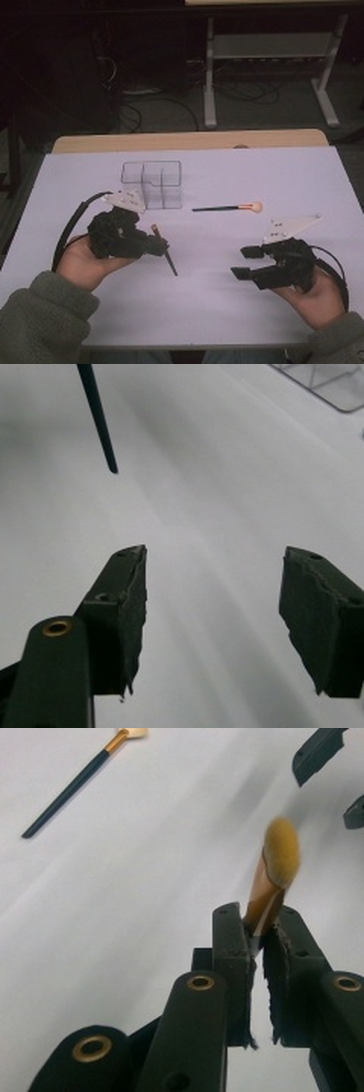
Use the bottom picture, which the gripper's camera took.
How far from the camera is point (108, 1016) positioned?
0.213m

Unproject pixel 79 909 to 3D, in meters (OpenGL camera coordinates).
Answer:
(-0.070, 0.001, -0.241)

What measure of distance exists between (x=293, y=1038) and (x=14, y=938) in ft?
0.665

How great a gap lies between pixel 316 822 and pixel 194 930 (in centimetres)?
16.4

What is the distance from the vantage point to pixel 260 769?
0.321 meters

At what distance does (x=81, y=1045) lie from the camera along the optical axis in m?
0.060

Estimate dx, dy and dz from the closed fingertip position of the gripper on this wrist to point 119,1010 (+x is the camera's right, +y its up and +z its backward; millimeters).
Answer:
(-63, -56, -104)

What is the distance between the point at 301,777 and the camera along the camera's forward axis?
21.5 centimetres

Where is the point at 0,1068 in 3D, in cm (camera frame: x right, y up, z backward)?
(-10.0, -8.9, -19.7)

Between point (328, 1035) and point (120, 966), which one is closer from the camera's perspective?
point (328, 1035)

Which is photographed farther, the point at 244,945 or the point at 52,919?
the point at 52,919

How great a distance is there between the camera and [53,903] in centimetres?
24.1

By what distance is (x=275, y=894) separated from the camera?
7.4 cm

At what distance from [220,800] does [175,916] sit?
12.5 centimetres

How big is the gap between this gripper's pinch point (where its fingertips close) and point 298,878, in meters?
0.180

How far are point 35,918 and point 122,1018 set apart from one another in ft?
0.295

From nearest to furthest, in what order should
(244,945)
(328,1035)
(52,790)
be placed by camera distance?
1. (328,1035)
2. (244,945)
3. (52,790)

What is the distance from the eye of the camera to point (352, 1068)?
2.03 inches

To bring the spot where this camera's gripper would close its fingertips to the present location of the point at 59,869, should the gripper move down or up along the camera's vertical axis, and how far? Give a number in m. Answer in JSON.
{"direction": "up", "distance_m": 0.037}

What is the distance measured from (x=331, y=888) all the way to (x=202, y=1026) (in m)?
0.248

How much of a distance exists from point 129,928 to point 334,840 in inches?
7.99

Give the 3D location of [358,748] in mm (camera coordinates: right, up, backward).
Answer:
(203, 186, -354)

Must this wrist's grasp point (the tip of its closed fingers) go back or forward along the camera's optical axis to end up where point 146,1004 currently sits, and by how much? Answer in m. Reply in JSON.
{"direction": "forward", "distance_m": 0.107}

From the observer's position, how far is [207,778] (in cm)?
30.8

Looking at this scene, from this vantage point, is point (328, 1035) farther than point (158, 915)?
No

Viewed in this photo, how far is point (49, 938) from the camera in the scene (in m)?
0.231

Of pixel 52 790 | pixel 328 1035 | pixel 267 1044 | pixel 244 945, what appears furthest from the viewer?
pixel 52 790
